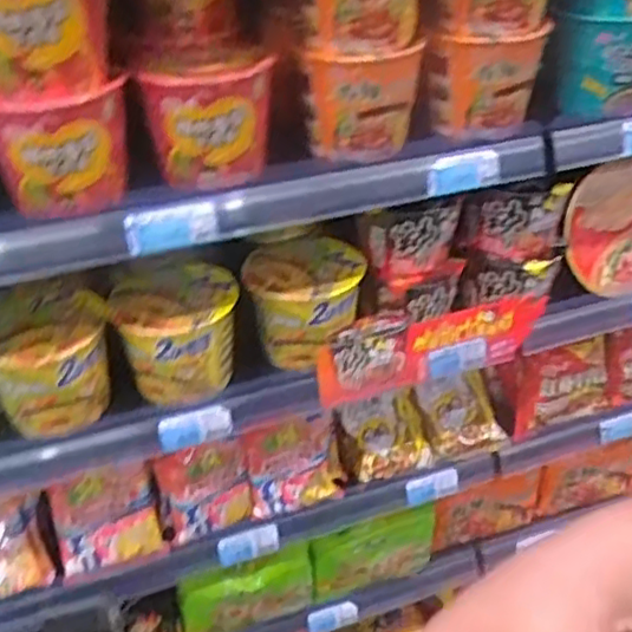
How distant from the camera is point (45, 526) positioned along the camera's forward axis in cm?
91.6

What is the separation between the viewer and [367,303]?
2.908ft

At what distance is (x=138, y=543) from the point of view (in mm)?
917

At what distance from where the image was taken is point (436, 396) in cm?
105.2

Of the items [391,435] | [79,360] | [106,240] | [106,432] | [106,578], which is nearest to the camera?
[106,240]

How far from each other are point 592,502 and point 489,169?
0.688 metres

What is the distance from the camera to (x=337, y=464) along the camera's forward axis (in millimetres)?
1015

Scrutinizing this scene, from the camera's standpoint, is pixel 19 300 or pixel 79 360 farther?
pixel 19 300

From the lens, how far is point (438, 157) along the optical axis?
2.511 feet

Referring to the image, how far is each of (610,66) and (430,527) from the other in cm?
65.1

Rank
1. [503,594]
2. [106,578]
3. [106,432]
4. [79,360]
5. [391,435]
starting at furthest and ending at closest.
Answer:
[391,435], [106,578], [106,432], [79,360], [503,594]

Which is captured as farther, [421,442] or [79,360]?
[421,442]

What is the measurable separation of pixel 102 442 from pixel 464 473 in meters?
0.509

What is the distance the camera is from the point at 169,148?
676 millimetres

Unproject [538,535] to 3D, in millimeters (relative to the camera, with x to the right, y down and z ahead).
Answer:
(357, 353, 1197)

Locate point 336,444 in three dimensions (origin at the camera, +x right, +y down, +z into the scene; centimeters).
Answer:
(2.7, 17.6, 101.2)

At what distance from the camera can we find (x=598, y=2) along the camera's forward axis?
741 mm

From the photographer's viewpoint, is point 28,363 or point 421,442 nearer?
point 28,363

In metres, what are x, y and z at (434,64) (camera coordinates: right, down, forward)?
(0.116, -0.248, 0.735)

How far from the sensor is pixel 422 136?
0.767 meters

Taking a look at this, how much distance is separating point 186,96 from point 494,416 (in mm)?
659

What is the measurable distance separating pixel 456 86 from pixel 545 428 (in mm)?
539

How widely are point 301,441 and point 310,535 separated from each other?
5.98 inches
